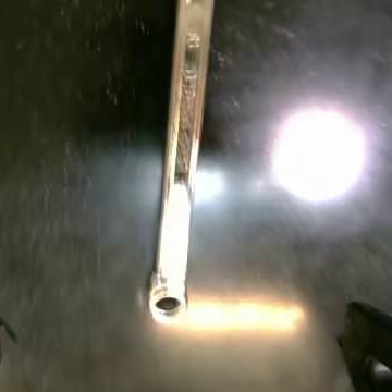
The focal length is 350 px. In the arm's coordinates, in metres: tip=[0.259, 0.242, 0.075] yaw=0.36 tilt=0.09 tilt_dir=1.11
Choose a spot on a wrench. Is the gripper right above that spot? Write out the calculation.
Wrench: at (181, 164)
Where the gripper would land: (163, 215)
Gap right in the picture: about 0.008 m
Gap up in the picture: about 0.025 m
Picture right, in the arm's axes = (cos(yaw), sin(yaw)) = (cos(0.36), sin(0.36)) = (0.936, 0.352)
Picture up, in the arm's axes = (-sin(yaw), cos(yaw)) = (-0.352, 0.936)
Move = gap right * picture right + gap up * picture up = 0.008 * (0.936, 0.352) + 0.025 * (-0.352, 0.936) = (-0.001, 0.026) m
New position = tip + move = (0.259, 0.242) + (-0.001, 0.026) = (0.258, 0.268) m
Distance to move = sqrt((-0.001)^2 + 0.026^2) = 0.026 m
Lined up (within 0.02 m)? 0.026 >= 0.02, so no
